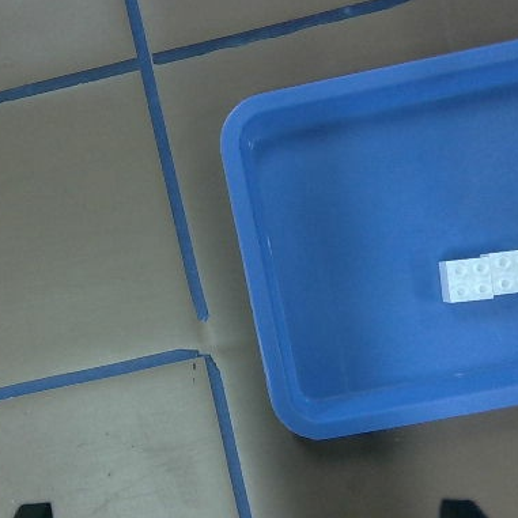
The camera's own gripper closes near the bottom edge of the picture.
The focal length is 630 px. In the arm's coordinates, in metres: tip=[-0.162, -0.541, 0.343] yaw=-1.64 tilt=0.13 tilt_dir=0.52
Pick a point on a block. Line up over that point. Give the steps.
Block: pixel (464, 279)
Going straight down, the gripper lands at: (247, 353)
Gap right in the image ~ 0.164 m
Gap up in the image ~ 0.060 m
Image right, in the arm's axes = (cos(yaw), sin(yaw)) = (cos(-1.64), sin(-1.64)) = (-0.069, -0.998)
Image up, in the arm's axes = (-sin(yaw), cos(yaw)) = (0.998, -0.069)
Move = gap right * image right + gap up * image up = 0.164 * (-0.069, -0.998) + 0.060 * (0.998, -0.069) = (0.049, -0.168) m
Target = tip + move = (-0.162, -0.541) + (0.049, -0.168) = (-0.113, -0.709) m
Distance to move = sqrt(0.049**2 + (-0.168)**2) = 0.175 m
Already lined up (within 0.02 m)? 0.175 >= 0.02, so no
